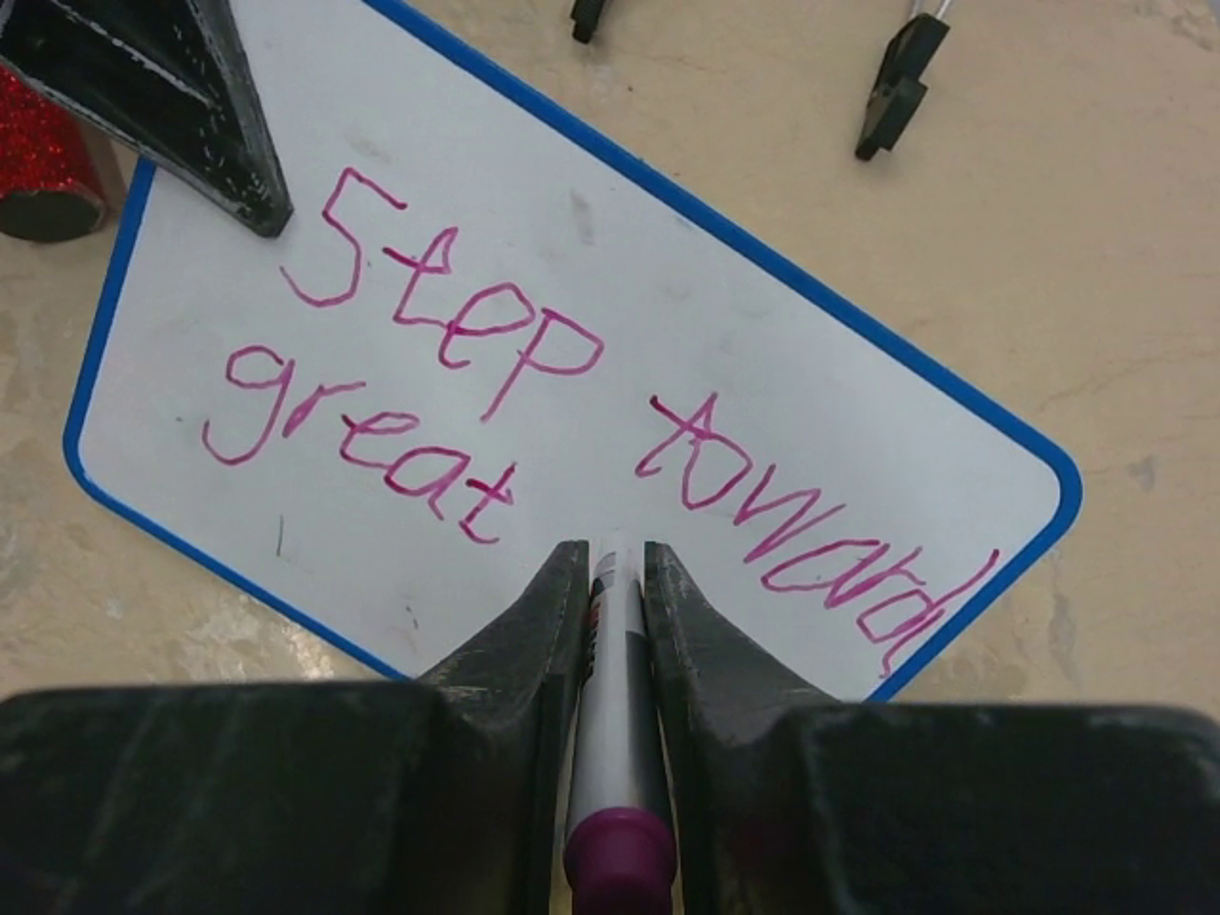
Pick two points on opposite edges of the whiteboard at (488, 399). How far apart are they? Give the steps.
Physical span ≈ 30.5 cm
Edges: (135, 181), (922, 667)
Span in the image = √((922 − 135)² + (667 − 181)²) = 925 px
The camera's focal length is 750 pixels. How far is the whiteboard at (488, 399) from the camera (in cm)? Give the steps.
Depth = focal length × physical span ÷ span in the image = 750 × 30.5 ÷ 925 = 24.7 cm
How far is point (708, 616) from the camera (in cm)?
11.0
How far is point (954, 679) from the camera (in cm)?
33.4
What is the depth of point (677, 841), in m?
0.074
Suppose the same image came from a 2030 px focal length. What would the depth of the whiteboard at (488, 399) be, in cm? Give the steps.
Depth = focal length × physical span ÷ span in the image = 2030 × 30.5 ÷ 925 = 66.9 cm
